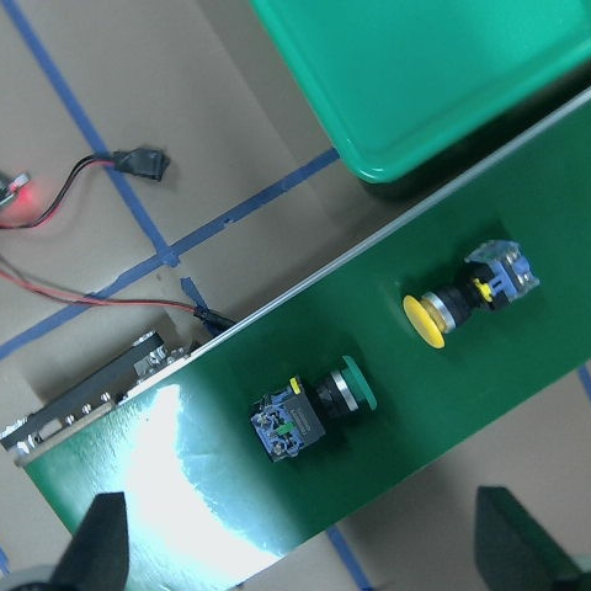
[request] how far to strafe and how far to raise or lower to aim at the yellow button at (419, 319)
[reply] That's 95 mm right and 22 mm up.
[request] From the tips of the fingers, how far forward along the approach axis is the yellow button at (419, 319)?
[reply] 208 mm in the pointing direction.
